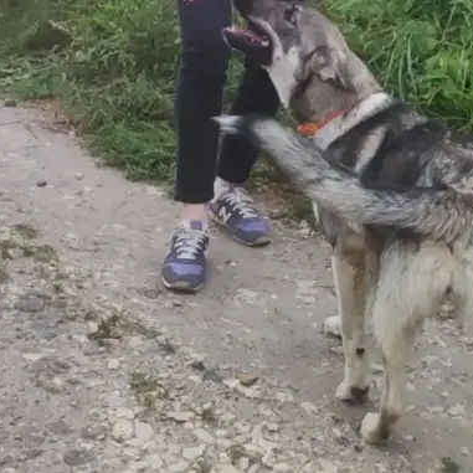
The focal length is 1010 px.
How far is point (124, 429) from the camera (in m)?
2.703
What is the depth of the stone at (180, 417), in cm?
280.1
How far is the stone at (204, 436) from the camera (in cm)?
274.4
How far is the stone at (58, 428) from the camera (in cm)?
267.0
